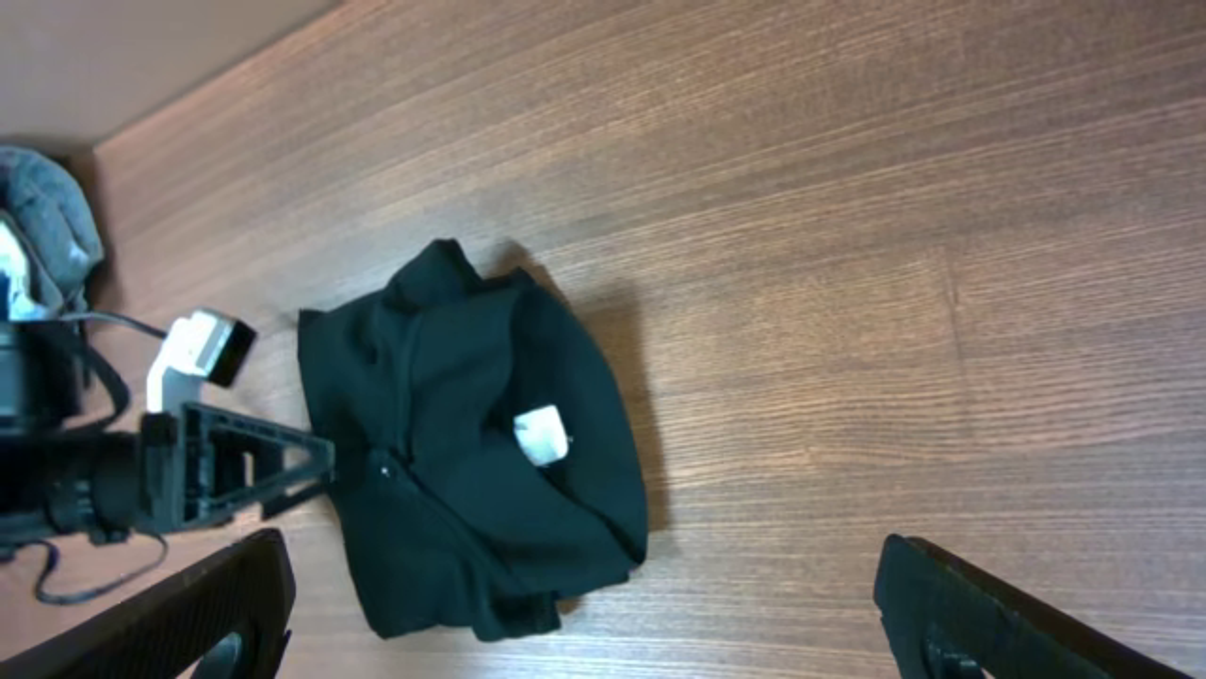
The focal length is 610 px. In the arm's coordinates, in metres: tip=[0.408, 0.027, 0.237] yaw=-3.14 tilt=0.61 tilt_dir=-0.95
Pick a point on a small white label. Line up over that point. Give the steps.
Small white label: pixel (541, 436)
Going straight down, the gripper lands at: (773, 429)
Gap right in the image ≈ -0.126 m
Gap up in the image ≈ -0.008 m
Image right, in the arm's axes = (cos(yaw), sin(yaw)) = (cos(-3.14), sin(-3.14)) = (-1.000, -0.002)
Image up, in the arm's axes = (-sin(yaw), cos(yaw)) = (0.002, -1.000)
Move = gap right · image right + gap up · image up = -0.126 · (-1.000, -0.002) + (-0.008) · (0.002, -1.000) = (0.126, 0.008) m
New position = tip + move = (0.408, 0.027) + (0.126, 0.008) = (0.534, 0.035) m
Length of the move = √(0.126² + 0.008²) = 0.126 m
Lined up before moving (within 0.02 m)? 0.126 ≥ 0.02, so no
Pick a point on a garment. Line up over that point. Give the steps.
Garment: pixel (487, 534)
Going straight down, the gripper lands at: (773, 429)
Gap right in the image ≈ -0.152 m
Gap up in the image ≈ -0.062 m
Image right, in the arm's axes = (cos(yaw), sin(yaw)) = (cos(-3.14), sin(-3.14)) = (-1.000, -0.002)
Image up, in the arm's axes = (-sin(yaw), cos(yaw)) = (0.002, -1.000)
Move = gap right · image right + gap up · image up = -0.152 · (-1.000, -0.002) + (-0.062) · (0.002, -1.000) = (0.152, 0.062) m
New position = tip + move = (0.408, 0.027) + (0.152, 0.062) = (0.560, 0.089) m
Length of the move = √(0.152² + 0.062²) = 0.164 m
Lined up before moving (within 0.02 m)? 0.164 ≥ 0.02, so no
